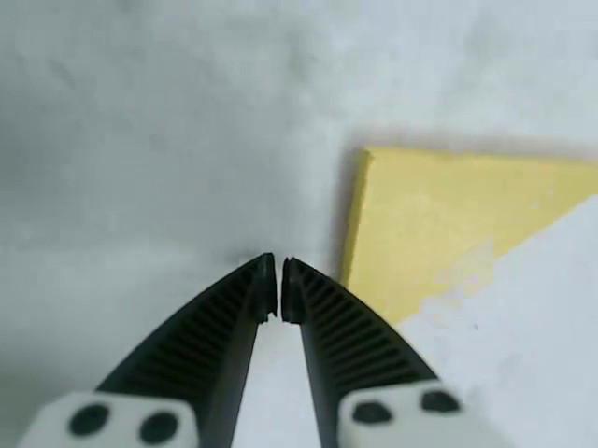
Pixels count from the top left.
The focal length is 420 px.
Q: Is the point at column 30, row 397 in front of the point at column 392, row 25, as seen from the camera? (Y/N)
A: N
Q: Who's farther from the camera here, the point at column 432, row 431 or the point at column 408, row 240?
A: the point at column 408, row 240
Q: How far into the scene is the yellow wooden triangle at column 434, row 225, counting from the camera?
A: 15cm
